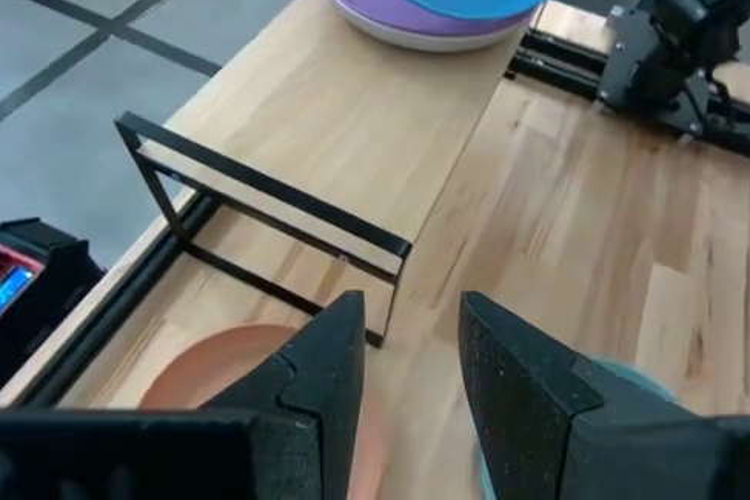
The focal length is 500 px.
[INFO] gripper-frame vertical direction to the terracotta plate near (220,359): down
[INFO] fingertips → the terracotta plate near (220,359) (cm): 33.6
